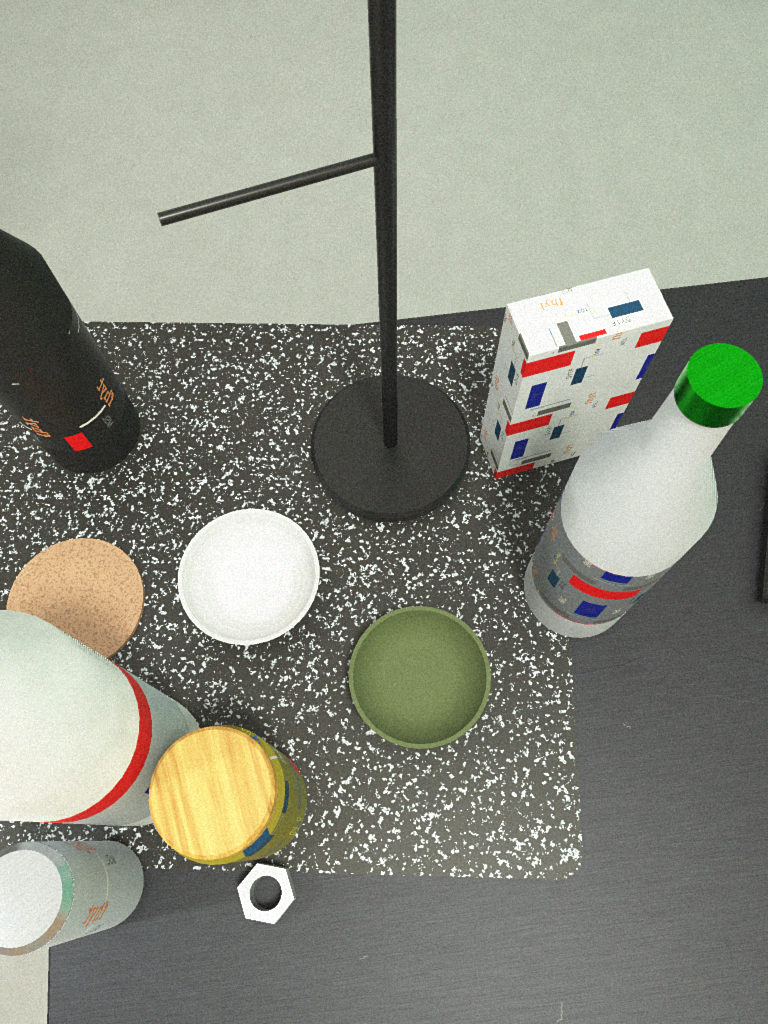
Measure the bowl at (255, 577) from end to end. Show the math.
Real size: about 10.1 cm
Edges: (178, 577), (319, 577)
Size in the image = 319 - 178 = 141 px
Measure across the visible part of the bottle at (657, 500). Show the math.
Real size: about 7.3 cm
Edges: (595, 438), (697, 540)
Size in the image = sqrt((697 - 595)^2 + (540 - 438)^2) = 144 px
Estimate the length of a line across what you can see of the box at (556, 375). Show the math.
Real size: about 11.9 cm
Edges: (488, 395), (657, 348)
Size in the image = sqrt((657 - 488)^2 + (395 - 348)^2) = 175 px
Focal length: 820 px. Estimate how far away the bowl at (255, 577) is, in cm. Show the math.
Distance from the camera = focal length * real size / size in the image = 820 * 10.1 / 141 = 58.7 cm
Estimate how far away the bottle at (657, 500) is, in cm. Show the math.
Distance from the camera = focal length * real size / size in the image = 820 * 7.3 / 144 = 41.6 cm
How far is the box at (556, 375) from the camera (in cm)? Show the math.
Distance from the camera = focal length * real size / size in the image = 820 * 11.9 / 175 = 55.8 cm
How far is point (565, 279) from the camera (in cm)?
170.5
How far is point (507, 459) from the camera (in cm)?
61.4
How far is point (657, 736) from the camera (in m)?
0.572
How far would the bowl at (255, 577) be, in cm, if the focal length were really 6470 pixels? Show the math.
Distance from the camera = focal length * real size / size in the image = 6470 * 10.1 / 141 = 463.5 cm
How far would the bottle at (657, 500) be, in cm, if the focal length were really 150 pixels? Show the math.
Distance from the camera = focal length * real size / size in the image = 150 * 7.3 / 144 = 7.6 cm
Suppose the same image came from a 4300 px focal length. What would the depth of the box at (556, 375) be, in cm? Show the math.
Distance from the camera = focal length * real size / size in the image = 4300 * 11.9 / 175 = 292.4 cm
